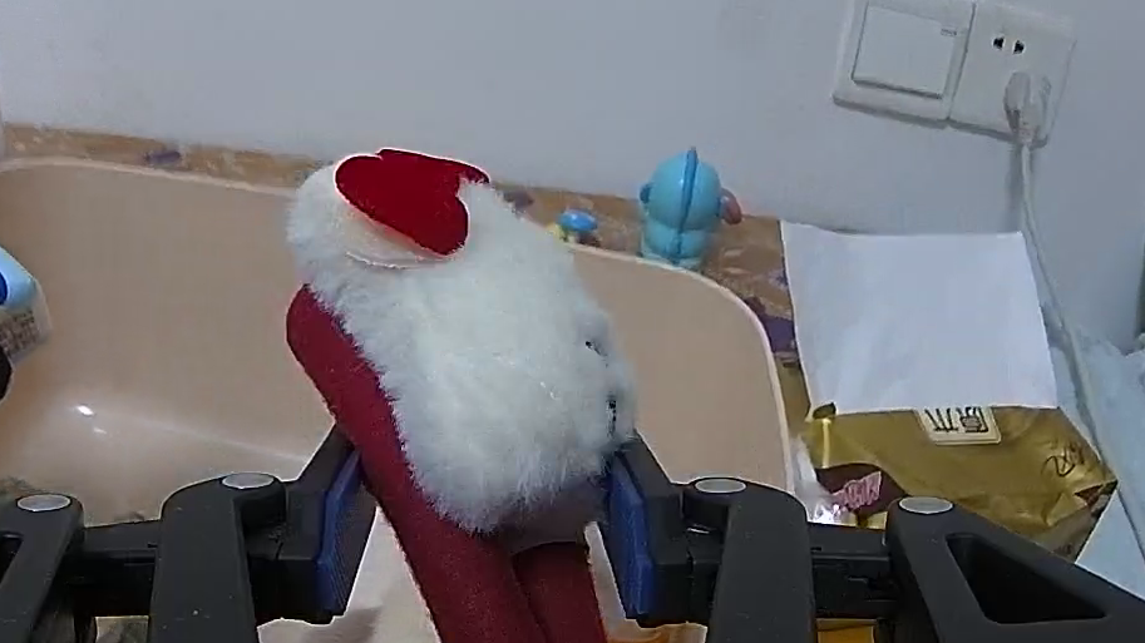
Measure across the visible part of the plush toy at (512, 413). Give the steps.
True span ≈ 3.7 cm
Edge pixels: (368, 484), (621, 360)
Span in pixels = √((621 − 368)² + (484 − 360)²) = 282 px
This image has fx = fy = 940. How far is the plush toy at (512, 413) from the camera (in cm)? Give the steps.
Depth = focal length × true span / span in pixels = 940 × 3.7 / 282 = 12.3 cm
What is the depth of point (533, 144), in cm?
63.4
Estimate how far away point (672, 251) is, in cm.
54.1
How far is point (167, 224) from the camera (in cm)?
33.9
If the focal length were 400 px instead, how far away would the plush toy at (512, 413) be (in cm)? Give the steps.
Depth = focal length × true span / span in pixels = 400 × 3.7 / 282 = 5.2 cm
